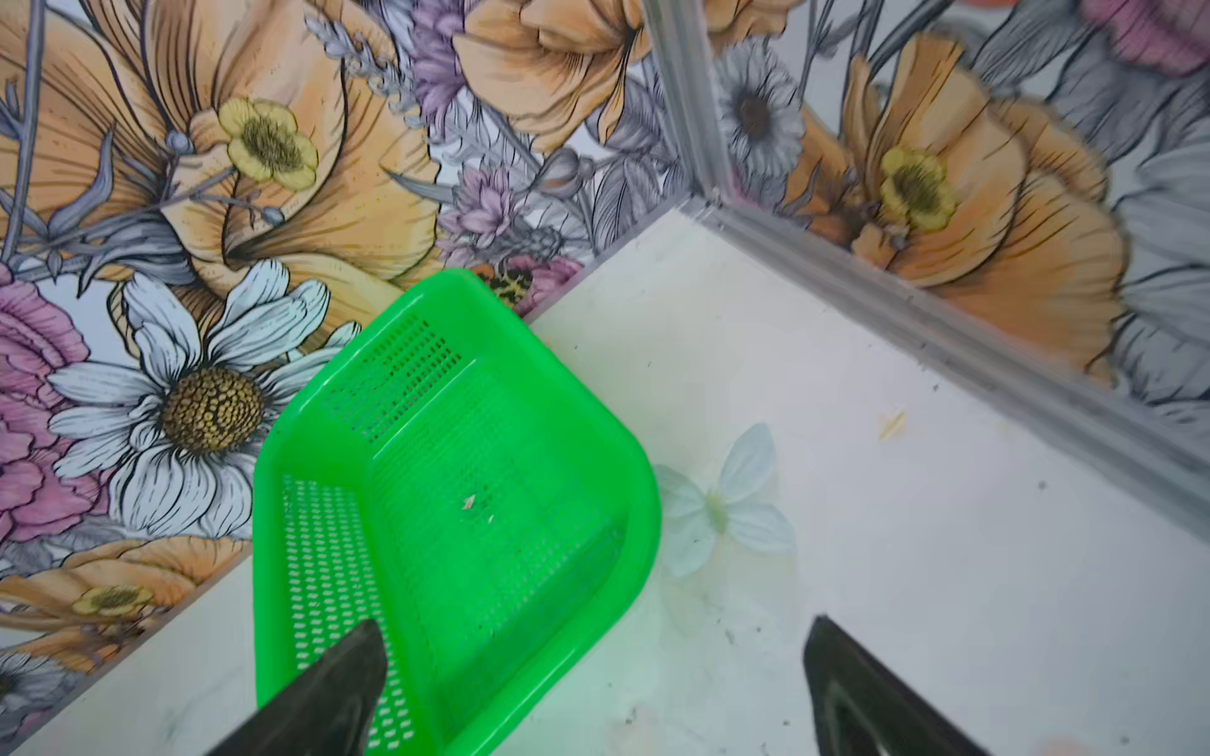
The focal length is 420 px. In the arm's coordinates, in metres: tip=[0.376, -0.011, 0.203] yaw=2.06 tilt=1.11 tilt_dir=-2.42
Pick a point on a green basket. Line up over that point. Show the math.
Green basket: at (447, 413)
Where the gripper would land: (734, 679)
Offset right in the picture ~ -0.262 m
Offset up in the picture ~ 0.239 m
Picture right, in the arm's axes = (cos(yaw), sin(yaw)) = (cos(2.06), sin(2.06)) = (-0.470, 0.883)
Picture up, in the arm's axes = (-sin(yaw), cos(yaw)) = (-0.883, -0.470)
Move = offset right * picture right + offset up * picture up = -0.262 * (-0.470, 0.883) + 0.239 * (-0.883, -0.470) = (-0.088, -0.344) m
Goal = tip + move = (0.376, -0.011) + (-0.088, -0.344) = (0.288, -0.355) m
Length of the move = sqrt((-0.088)**2 + (-0.344)**2) = 0.355 m
Lined up to begin with (within 0.02 m)? 0.355 >= 0.02, so no
